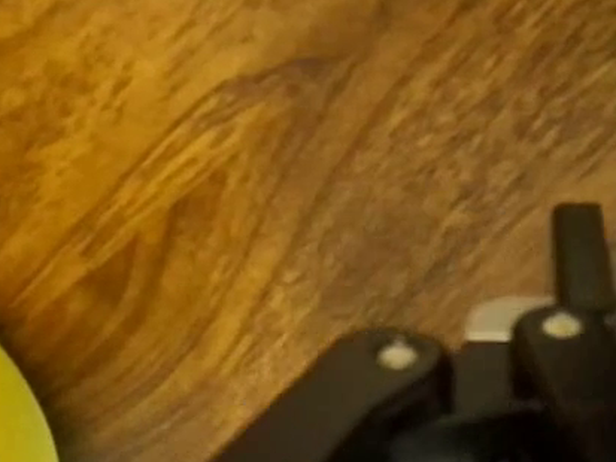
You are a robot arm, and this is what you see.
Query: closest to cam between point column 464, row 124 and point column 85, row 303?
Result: point column 464, row 124
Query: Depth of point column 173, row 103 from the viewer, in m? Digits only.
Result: 0.202
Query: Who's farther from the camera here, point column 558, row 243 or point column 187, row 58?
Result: point column 187, row 58
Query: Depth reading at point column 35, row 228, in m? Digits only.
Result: 0.221
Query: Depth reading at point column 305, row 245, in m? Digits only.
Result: 0.213
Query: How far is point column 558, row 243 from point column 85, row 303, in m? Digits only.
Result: 0.112
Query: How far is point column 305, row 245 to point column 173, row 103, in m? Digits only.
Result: 0.036
